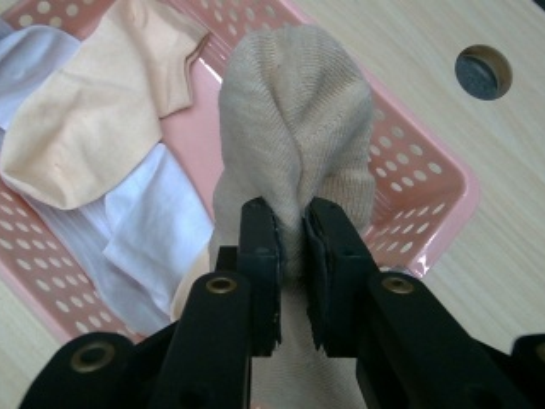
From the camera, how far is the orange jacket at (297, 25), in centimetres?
can't see any orange jacket
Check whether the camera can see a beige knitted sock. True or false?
true
